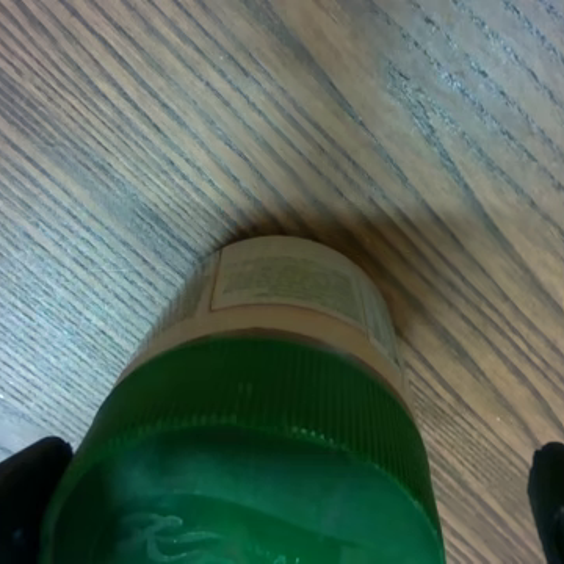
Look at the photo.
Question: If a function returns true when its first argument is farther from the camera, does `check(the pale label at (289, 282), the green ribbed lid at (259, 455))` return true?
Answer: yes

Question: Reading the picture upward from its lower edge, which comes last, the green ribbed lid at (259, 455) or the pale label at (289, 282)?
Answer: the pale label

